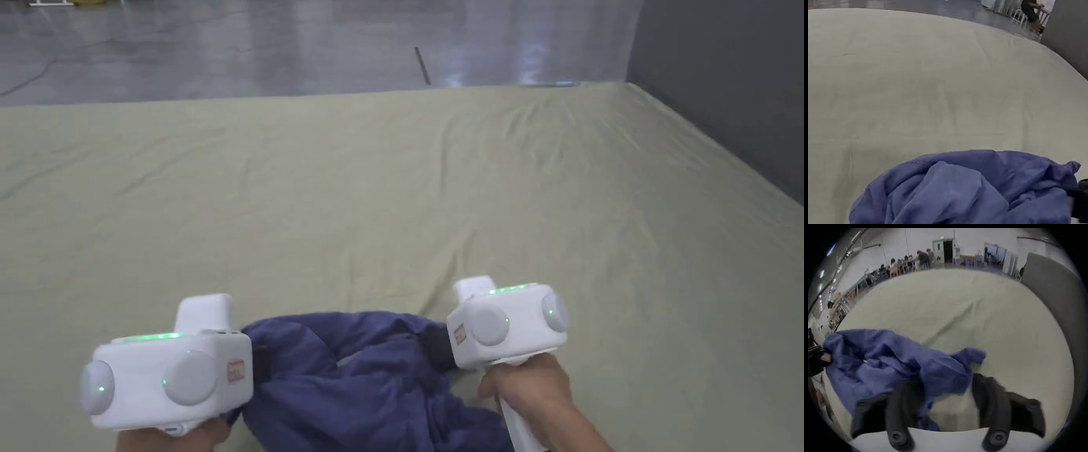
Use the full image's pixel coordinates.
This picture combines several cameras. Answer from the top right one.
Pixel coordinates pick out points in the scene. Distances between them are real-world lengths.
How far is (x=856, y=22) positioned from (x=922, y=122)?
561 millimetres

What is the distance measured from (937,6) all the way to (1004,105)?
4.759m

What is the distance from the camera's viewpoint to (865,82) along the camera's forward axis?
370 millimetres

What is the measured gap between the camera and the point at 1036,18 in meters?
5.092

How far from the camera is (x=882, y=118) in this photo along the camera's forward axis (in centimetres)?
30.7

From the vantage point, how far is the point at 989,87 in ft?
1.605

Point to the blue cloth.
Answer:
(966,200)

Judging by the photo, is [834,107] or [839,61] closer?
[834,107]

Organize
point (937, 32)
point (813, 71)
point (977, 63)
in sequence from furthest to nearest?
1. point (937, 32)
2. point (977, 63)
3. point (813, 71)

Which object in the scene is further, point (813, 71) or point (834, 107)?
point (813, 71)

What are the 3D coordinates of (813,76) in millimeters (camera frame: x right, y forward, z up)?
(-267, 347, 82)

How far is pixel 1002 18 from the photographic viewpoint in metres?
5.838

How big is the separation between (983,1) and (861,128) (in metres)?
7.431

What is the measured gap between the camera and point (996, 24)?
455.4 cm

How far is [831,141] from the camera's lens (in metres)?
0.244

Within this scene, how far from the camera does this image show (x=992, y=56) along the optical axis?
0.683 m

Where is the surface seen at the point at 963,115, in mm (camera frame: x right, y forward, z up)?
(29, 368, -7)

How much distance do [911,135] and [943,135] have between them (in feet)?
0.168
